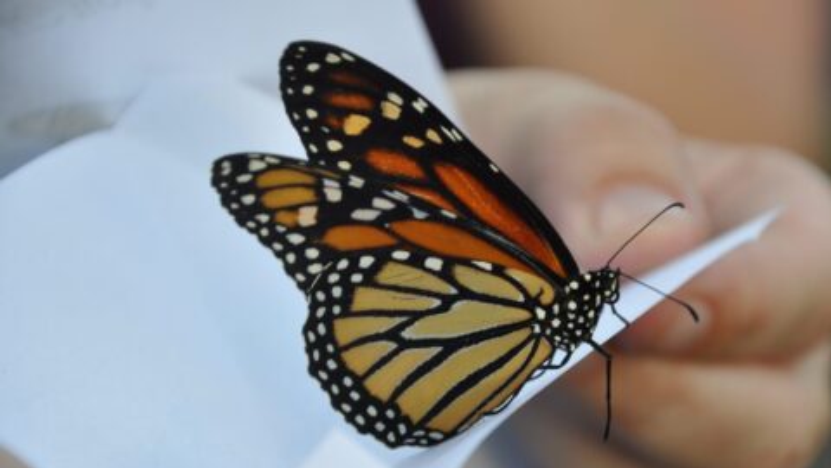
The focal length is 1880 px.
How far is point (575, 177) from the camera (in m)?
0.288
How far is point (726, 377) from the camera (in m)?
0.315
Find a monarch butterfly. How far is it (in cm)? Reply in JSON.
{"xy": [407, 253], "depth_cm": 25.0}
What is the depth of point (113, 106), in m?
0.242
